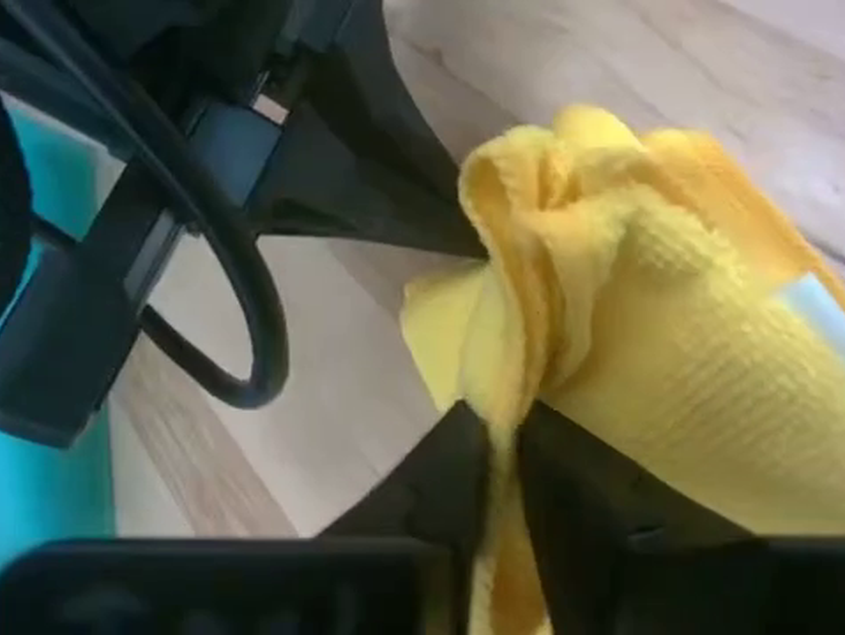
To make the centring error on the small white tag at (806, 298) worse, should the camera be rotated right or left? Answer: left
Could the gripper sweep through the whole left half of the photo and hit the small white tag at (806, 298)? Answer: no
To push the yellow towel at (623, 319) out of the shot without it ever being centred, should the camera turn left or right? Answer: left
